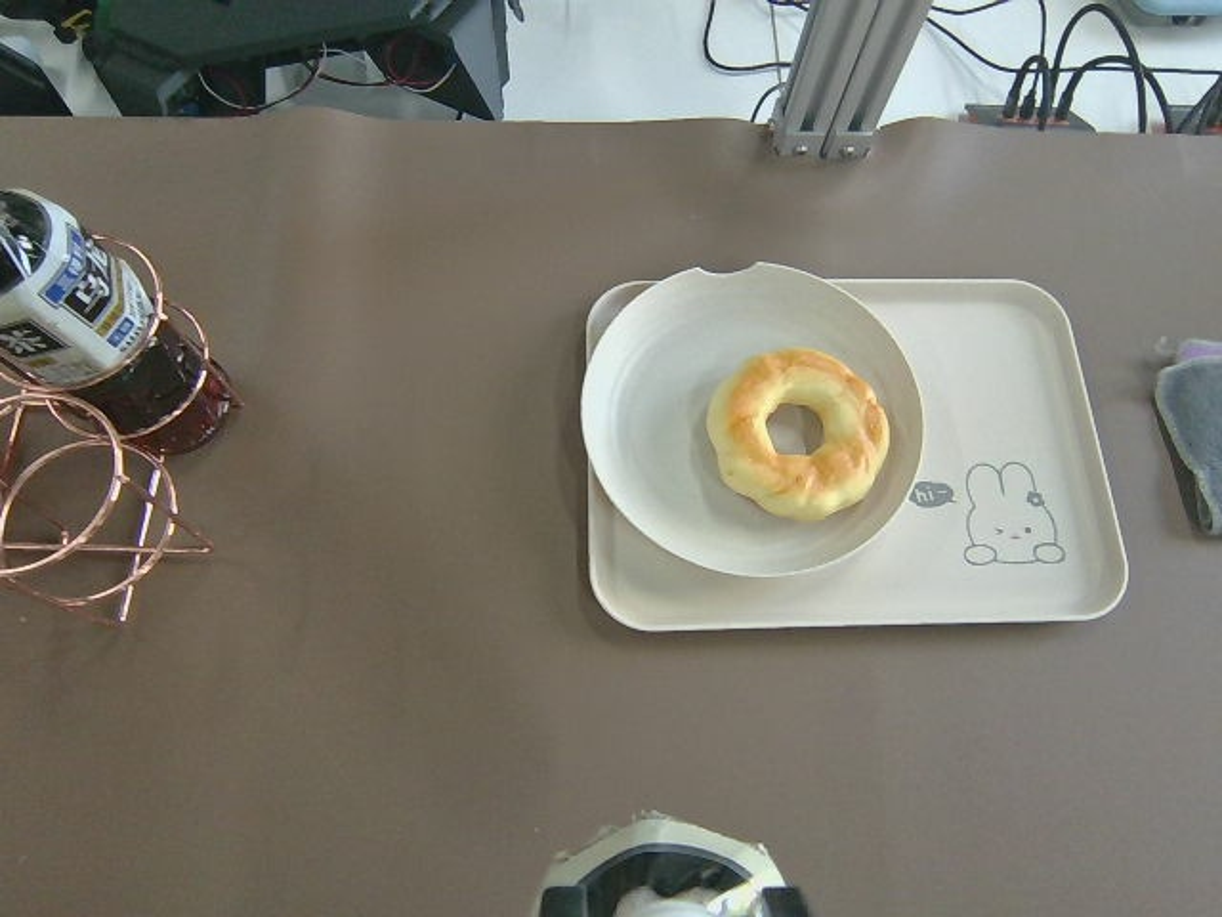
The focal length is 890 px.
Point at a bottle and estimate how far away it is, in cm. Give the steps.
Location: (83, 329)
Opposite edges: (43, 386), (136, 278)
Apparent size = √((136 − 43)² + (386 − 278)²) = 143 px
Real size ≈ 6.4 cm
Depth = focal length × real size ÷ apparent size = 890 × 6.4 ÷ 143 = 39.8 cm
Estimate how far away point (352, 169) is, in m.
0.600
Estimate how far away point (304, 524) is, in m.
0.508
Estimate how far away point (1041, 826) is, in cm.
46.0
